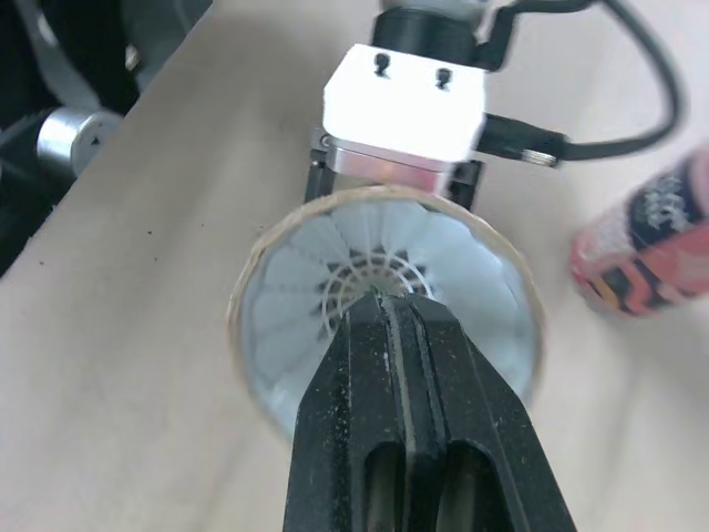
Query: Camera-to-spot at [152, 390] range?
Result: 211 millimeters
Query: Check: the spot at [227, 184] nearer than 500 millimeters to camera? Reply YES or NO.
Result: YES
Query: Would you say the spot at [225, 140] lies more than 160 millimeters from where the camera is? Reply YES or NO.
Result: YES
